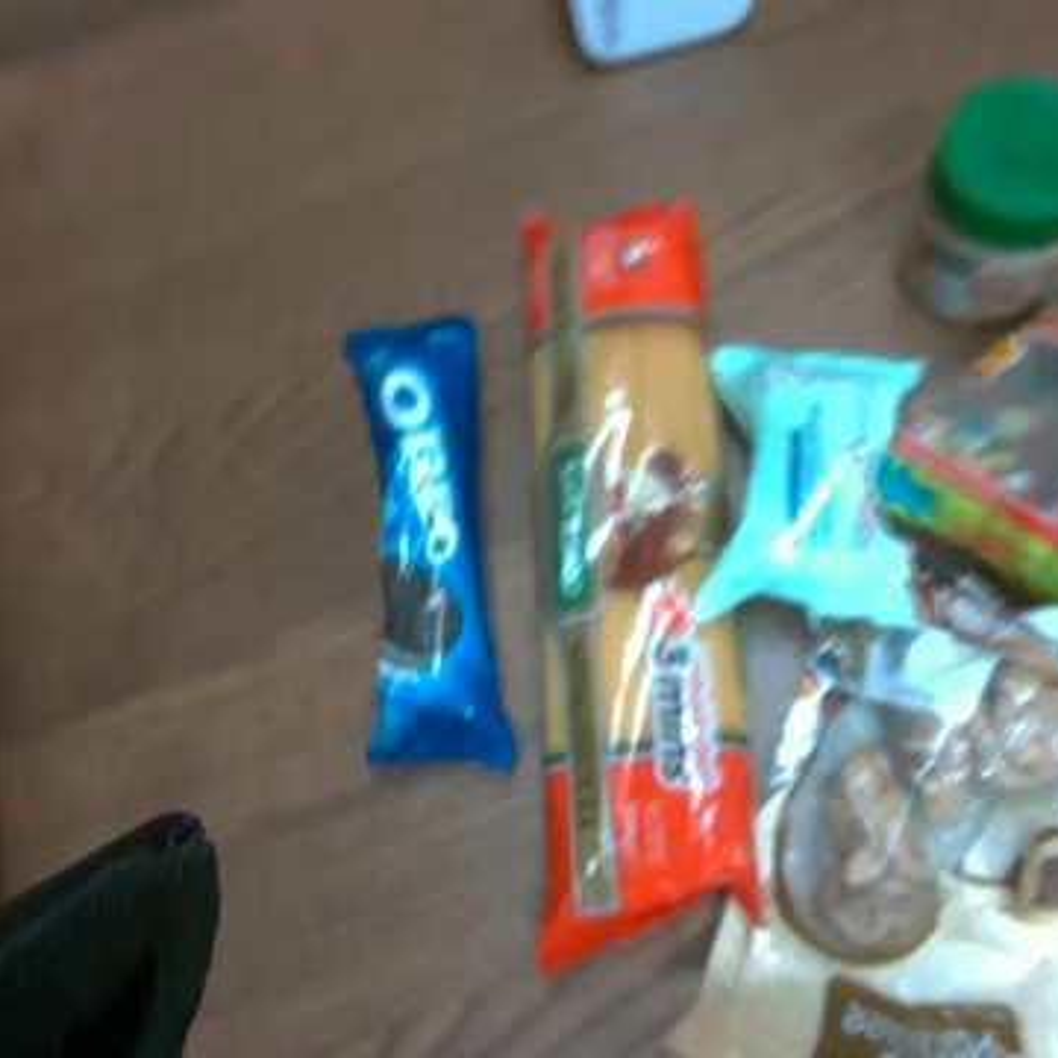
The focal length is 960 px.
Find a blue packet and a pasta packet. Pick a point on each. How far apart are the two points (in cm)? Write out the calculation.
Blue packet: pixel (412, 362), depth ≈ 40.3 cm
Pasta packet: pixel (1041, 451), depth ≈ 35.8 cm
Difference across the image ≈ 25.1 cm
Depth difference = 40.3 - 35.8 = 4.5 cm
Total distance = √(difference across the image² + depth difference²) = √(25.1² + 4.5²) = 25.5 cm
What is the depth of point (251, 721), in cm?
40.3
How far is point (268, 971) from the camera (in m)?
0.374
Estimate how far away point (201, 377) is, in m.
0.453
